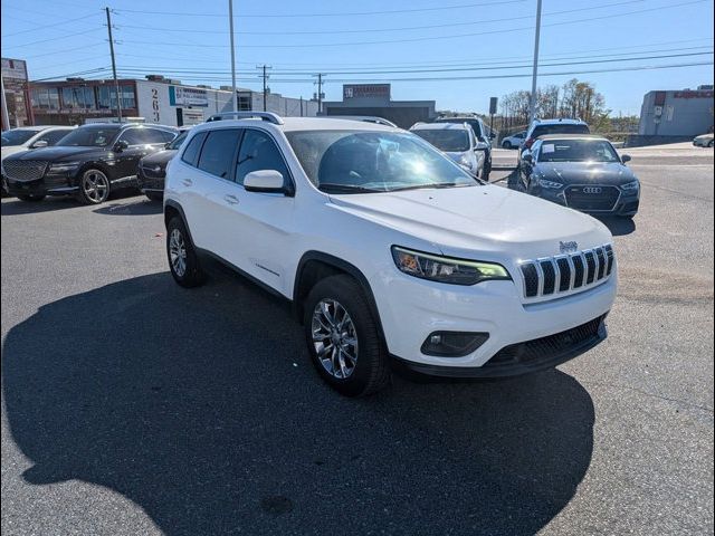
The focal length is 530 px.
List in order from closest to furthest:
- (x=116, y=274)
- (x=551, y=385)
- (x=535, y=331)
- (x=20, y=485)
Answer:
(x=20, y=485) → (x=535, y=331) → (x=551, y=385) → (x=116, y=274)

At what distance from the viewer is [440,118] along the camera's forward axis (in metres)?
22.1

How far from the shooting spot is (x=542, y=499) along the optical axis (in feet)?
8.29

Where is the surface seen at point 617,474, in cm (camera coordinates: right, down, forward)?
(130, 104, 266)

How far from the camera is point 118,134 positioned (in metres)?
12.5

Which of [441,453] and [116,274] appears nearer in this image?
[441,453]

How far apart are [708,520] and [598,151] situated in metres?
10.0

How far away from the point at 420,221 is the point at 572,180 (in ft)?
23.1

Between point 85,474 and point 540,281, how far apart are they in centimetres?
252

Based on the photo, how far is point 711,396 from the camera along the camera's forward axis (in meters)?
2.05

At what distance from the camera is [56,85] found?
62406mm

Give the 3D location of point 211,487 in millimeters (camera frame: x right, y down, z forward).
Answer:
(-711, 1070, 2580)

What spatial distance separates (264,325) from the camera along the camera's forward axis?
187 inches

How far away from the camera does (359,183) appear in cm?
391

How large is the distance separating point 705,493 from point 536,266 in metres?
1.31

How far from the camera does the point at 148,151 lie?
1291 cm

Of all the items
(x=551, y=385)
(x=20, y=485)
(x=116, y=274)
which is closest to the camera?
(x=20, y=485)

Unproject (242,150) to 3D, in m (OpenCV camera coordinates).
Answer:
(-1.03, -1.06, 4.74)

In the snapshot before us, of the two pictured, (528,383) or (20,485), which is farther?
(528,383)

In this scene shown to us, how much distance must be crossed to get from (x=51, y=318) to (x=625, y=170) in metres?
9.19

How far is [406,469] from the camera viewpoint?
2.78 metres

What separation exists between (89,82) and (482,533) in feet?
229

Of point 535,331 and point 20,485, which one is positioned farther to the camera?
point 535,331
